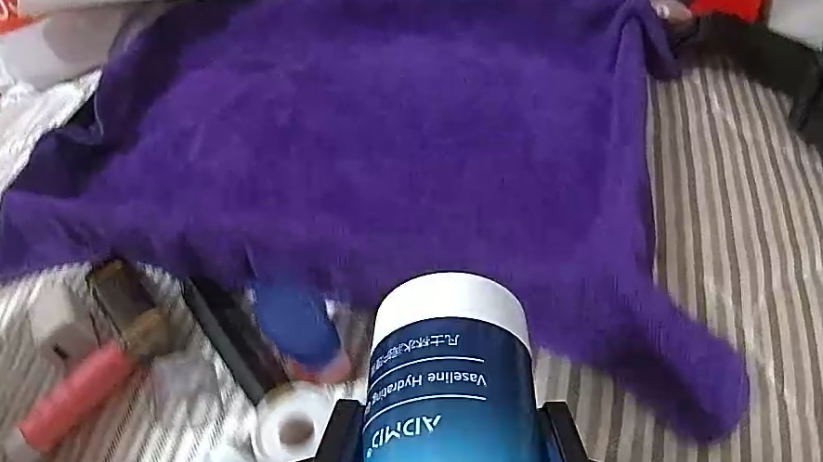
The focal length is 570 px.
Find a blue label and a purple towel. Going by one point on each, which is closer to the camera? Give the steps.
Blue label: at (451, 404), depth ≈ 9.6 cm
Purple towel: at (344, 141), depth ≈ 28.1 cm
Compare the depths: 9.6 < 28.1
Closer: blue label
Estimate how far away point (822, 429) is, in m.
0.169
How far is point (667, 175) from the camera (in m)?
0.250
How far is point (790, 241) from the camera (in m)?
0.220
